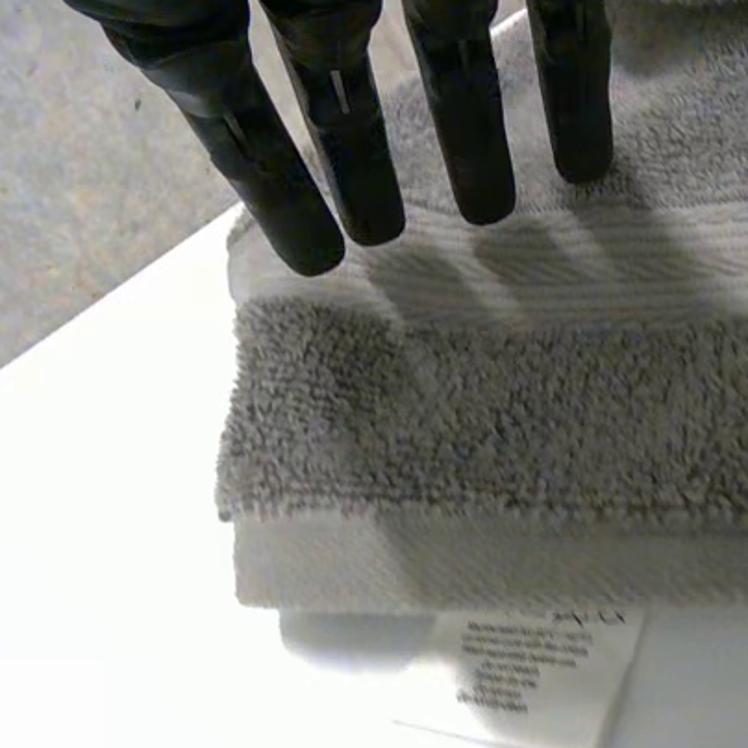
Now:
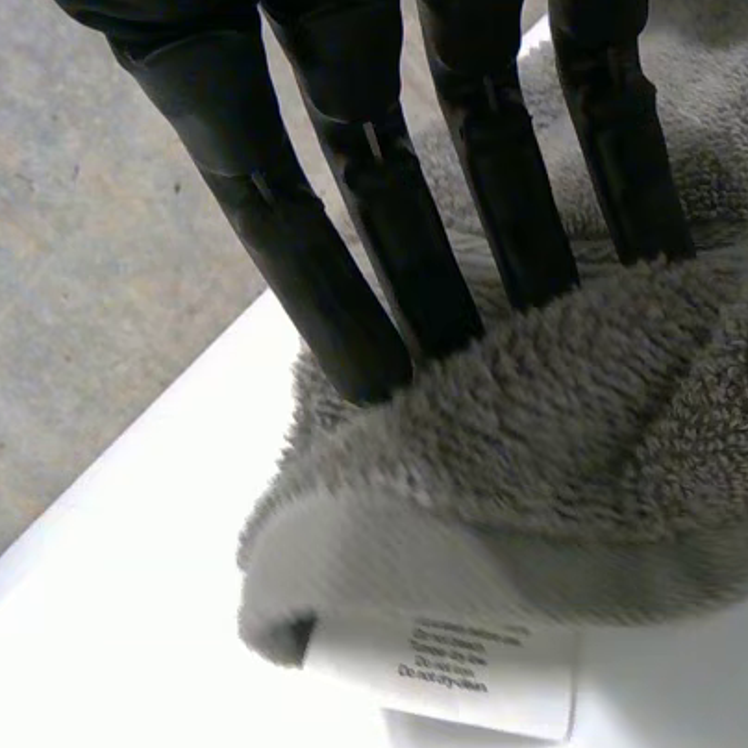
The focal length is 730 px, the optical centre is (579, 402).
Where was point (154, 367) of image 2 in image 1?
[87, 278]
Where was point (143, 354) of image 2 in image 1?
[78, 263]
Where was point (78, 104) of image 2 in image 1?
[44, 0]
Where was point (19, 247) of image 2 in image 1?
out of view
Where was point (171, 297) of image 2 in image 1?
[115, 211]
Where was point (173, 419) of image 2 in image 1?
[99, 331]
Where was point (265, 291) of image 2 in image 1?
[215, 220]
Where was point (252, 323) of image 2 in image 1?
[194, 250]
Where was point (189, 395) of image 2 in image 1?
[119, 310]
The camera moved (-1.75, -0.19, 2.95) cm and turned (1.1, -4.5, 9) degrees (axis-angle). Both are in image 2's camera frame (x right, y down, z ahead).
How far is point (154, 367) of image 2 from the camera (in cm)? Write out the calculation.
Same point in image 1: (87, 278)
Lens distortion: small
Without the rotation = (87, 278) rotated by (-1.1, 4.5, -9) degrees = (156, 368)
Disparity in x = 156 - 154 = 2 px, too small to triangulate
Depth by eye ~ 58.9 cm
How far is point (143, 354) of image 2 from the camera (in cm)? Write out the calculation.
Same point in image 1: (78, 263)
Lens distortion: small
Without the rotation = (78, 263) rotated by (-1.1, 4.5, -9) degrees = (146, 355)
Disparity in x = 146 - 143 = 3 px, too small to triangulate
Depth by eye ~ 58.3 cm
